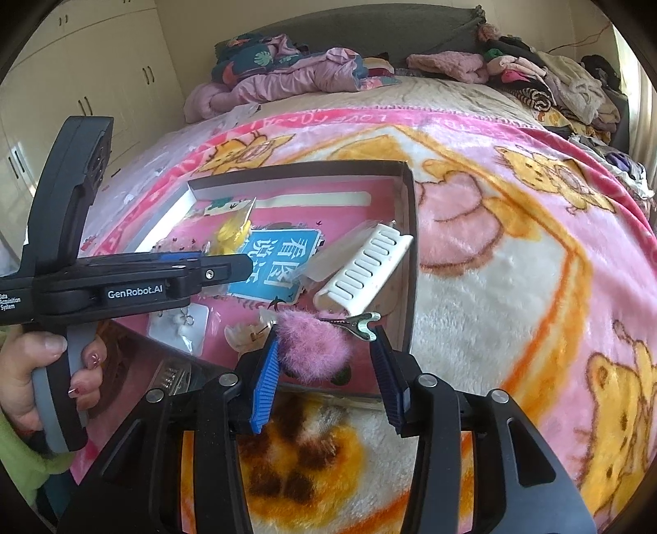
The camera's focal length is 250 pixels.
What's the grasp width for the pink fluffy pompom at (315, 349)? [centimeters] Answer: about 3.0cm
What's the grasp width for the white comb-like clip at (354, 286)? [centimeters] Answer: about 2.5cm
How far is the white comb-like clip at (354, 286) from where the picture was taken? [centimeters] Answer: about 14.0cm
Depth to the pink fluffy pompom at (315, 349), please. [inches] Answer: about 4.0in
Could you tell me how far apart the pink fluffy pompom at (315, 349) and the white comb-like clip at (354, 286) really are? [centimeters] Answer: about 5.1cm
